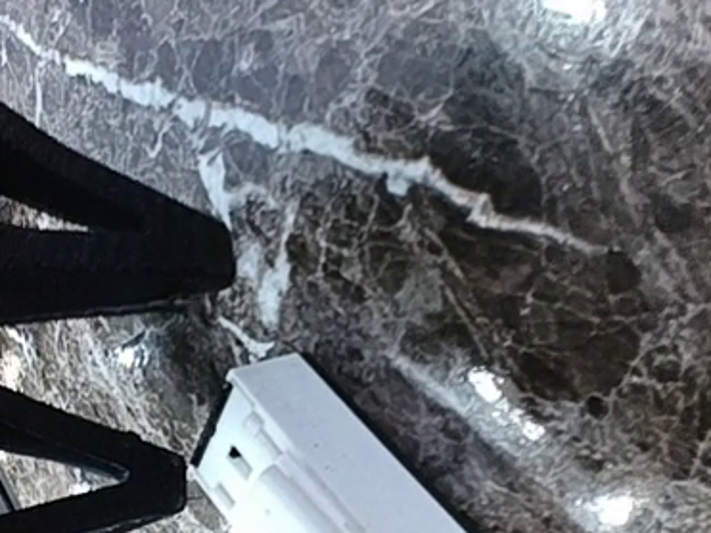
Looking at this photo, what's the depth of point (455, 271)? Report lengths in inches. 4.3 in.
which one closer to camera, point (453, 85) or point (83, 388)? Point (453, 85).
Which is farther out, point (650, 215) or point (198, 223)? Point (198, 223).
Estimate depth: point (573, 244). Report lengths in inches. 3.8 in.
